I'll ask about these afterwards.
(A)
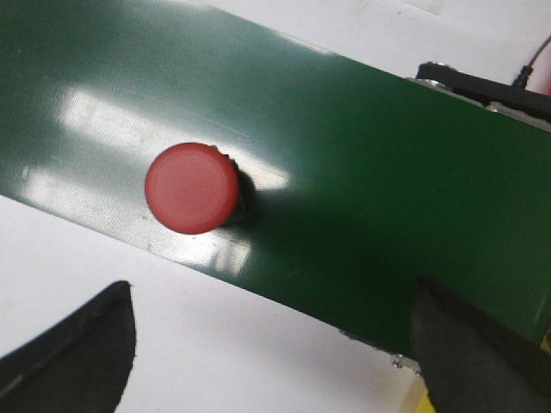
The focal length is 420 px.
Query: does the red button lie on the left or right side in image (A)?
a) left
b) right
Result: a
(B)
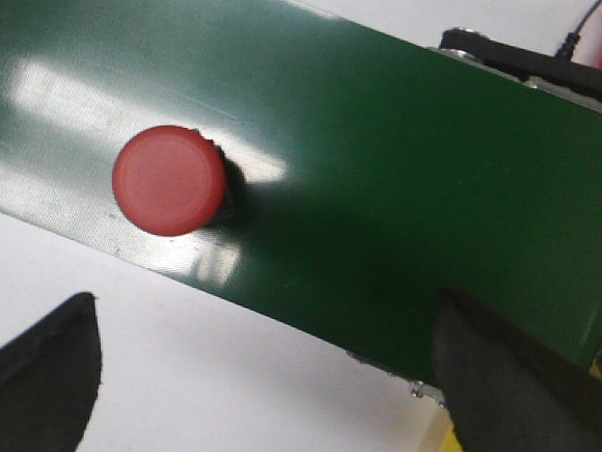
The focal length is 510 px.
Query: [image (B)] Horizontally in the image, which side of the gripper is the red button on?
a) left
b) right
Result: a
